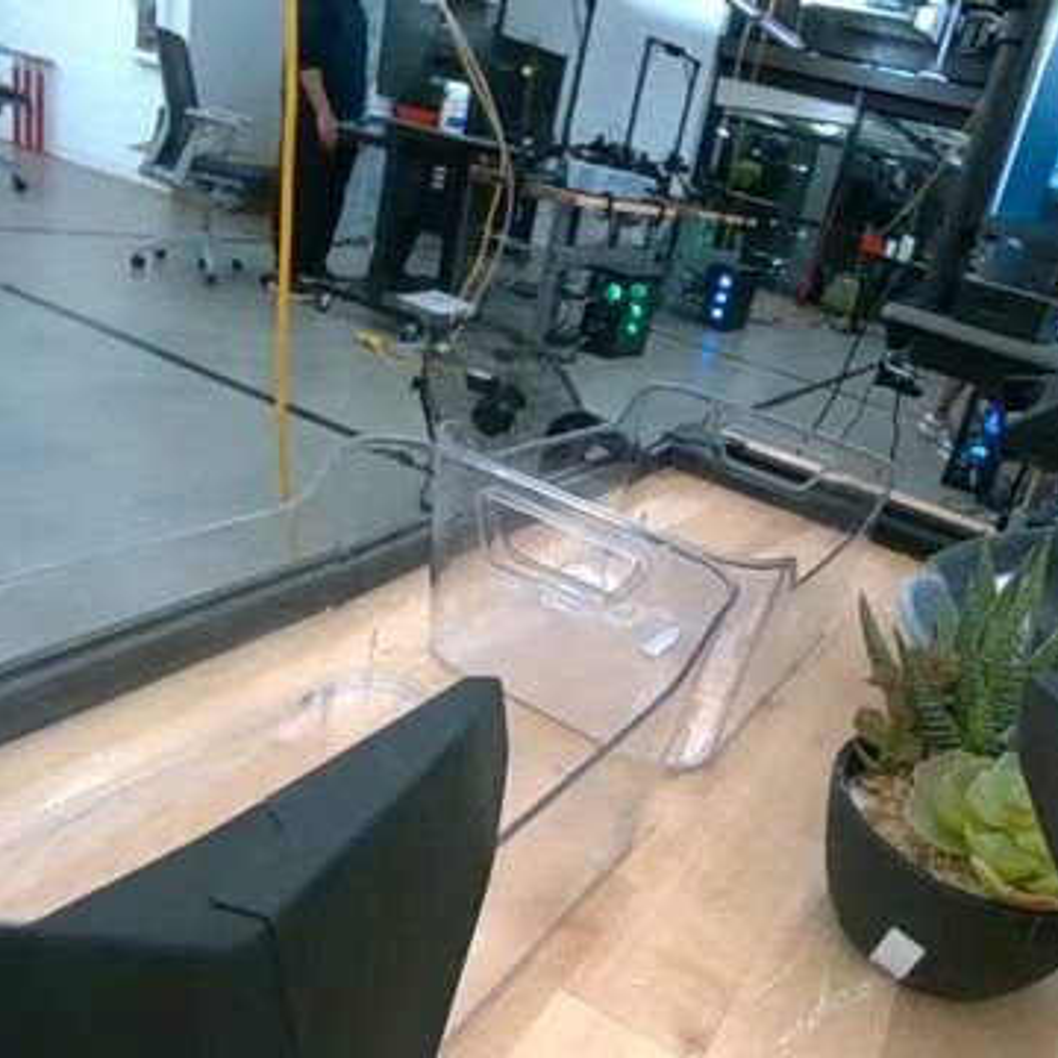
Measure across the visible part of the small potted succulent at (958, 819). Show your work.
Actual size ≈ 14.0 cm
Edges: (949, 997), (970, 595)
Size in pixels = √((970 − 949)² + (997 − 595)²) = 403 px
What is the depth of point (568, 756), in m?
0.40
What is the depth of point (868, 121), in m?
5.08
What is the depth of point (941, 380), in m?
1.41
